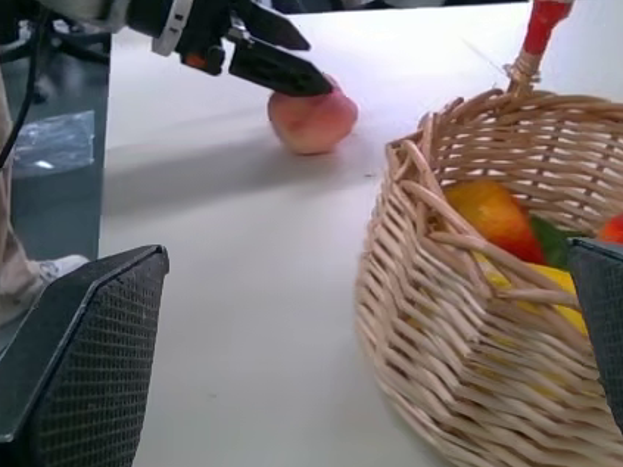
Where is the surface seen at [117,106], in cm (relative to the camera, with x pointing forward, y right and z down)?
(52.2, -17.5, -11.4)

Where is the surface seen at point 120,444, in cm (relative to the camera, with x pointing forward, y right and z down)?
(7.5, -2.5, 2.7)

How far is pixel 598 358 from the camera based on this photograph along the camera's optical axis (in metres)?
0.092

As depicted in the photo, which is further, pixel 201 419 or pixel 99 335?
pixel 201 419

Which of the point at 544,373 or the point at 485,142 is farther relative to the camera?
the point at 485,142

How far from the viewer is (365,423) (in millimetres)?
264

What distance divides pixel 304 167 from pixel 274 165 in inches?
0.87

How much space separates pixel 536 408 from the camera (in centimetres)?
20.3

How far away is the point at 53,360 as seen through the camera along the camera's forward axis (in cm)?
6.1

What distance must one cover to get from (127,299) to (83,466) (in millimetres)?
24

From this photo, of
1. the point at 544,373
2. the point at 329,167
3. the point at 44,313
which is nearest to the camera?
the point at 44,313

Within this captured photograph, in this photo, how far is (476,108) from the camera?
0.305 m

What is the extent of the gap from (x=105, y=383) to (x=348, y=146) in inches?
15.92

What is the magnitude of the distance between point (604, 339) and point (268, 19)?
0.373m

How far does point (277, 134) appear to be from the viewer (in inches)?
17.19

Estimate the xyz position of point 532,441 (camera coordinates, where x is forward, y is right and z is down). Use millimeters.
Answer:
(212, 82, 77)

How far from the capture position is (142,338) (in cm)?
8.6

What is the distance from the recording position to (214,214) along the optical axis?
0.389 metres

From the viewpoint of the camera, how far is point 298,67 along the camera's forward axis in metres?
0.391

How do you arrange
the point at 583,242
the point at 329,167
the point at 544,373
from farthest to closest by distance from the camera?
the point at 329,167 > the point at 544,373 > the point at 583,242

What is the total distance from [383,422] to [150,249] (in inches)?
7.76

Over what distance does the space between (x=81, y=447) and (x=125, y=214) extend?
340 mm

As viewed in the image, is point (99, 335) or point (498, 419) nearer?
point (99, 335)
